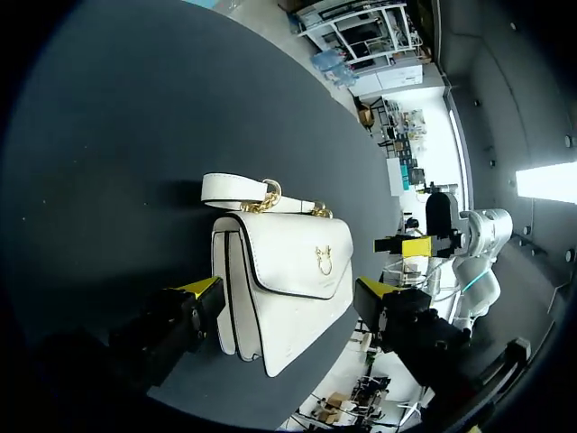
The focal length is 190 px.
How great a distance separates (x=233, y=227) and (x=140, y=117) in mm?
119

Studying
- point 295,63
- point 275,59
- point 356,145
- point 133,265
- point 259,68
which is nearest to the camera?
point 133,265

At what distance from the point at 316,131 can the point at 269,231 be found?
0.871 feet

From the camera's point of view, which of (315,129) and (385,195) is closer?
(315,129)

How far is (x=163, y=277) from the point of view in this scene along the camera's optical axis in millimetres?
116

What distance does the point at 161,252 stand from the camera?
118mm

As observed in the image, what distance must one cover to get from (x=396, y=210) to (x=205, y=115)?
1.837 meters

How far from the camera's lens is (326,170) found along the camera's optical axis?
1.163 ft

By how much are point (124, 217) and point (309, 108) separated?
34.1cm

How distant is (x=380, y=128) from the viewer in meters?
4.371

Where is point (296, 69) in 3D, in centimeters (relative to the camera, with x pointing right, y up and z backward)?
(1.5, 28.5, -29.7)

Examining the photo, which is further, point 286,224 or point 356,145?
point 356,145

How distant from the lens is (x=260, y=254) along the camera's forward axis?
12.9cm

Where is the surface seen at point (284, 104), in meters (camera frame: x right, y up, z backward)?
(-0.006, 0.168, -0.257)

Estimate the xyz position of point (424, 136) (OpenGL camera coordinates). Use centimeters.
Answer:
(365.7, 210.2, -386.7)

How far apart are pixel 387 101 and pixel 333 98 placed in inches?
207.39

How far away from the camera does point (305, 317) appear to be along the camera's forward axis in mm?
161

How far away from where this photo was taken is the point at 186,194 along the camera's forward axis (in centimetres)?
13.8

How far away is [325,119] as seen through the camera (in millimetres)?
381

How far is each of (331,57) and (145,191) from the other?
10.547 ft

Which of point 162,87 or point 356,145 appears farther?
point 356,145

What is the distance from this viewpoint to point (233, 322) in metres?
0.134

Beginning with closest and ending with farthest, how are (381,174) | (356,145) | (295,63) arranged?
(295,63) → (356,145) → (381,174)
